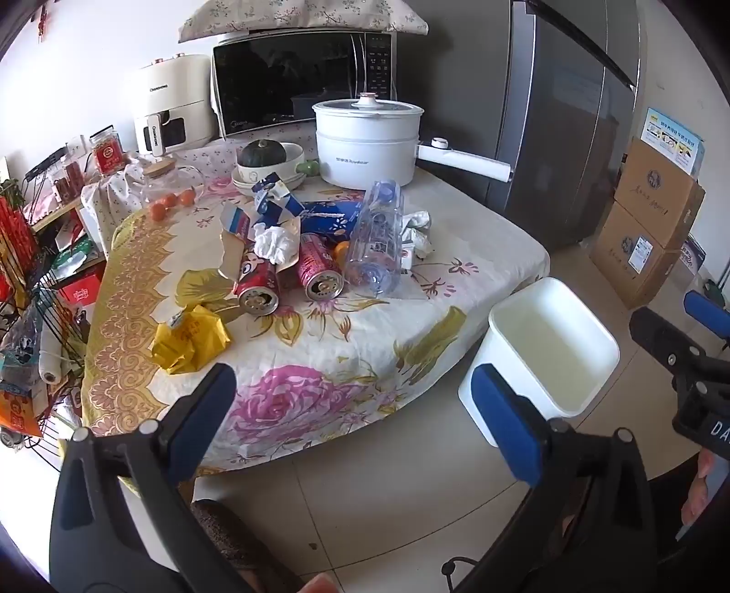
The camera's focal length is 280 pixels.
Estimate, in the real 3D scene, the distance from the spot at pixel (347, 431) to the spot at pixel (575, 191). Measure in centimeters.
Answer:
97.5cm
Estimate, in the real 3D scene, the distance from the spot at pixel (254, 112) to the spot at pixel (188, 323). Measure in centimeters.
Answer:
53.9cm
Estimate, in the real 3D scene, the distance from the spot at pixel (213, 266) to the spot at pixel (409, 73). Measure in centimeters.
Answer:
88.4cm
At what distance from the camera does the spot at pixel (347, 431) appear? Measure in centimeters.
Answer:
37.8cm
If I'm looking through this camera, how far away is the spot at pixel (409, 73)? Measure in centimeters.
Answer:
74.4cm
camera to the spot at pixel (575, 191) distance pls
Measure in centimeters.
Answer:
68.0cm
